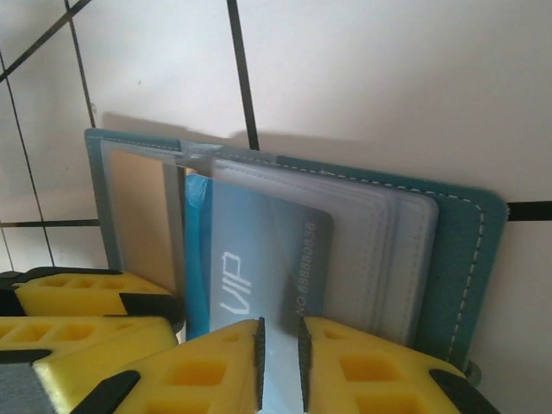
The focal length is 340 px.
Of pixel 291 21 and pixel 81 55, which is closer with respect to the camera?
pixel 291 21

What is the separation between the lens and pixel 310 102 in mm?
93

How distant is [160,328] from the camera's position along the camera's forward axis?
0.384 feet

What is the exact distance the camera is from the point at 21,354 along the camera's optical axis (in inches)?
3.65

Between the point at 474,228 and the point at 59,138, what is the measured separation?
0.21m

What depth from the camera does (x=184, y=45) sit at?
0.12 m

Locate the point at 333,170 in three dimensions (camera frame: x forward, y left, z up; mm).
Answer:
(91, -15, 11)

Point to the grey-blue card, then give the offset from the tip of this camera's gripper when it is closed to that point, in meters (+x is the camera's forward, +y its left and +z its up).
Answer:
[267,251], offset (0.003, 0.004, 0.023)

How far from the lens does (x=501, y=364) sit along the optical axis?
0.08 metres

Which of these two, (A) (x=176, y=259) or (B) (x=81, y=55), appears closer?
(A) (x=176, y=259)

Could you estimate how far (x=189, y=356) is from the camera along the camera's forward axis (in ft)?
0.23

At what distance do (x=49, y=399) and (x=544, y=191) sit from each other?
0.427 ft

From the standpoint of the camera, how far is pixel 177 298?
136 millimetres

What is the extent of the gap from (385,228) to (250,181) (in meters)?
0.04

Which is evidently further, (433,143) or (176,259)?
(176,259)

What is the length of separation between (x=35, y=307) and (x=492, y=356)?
153 mm

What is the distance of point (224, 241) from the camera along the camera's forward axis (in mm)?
105

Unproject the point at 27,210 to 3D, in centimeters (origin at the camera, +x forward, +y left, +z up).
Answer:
(24.7, 18.2, 0.0)
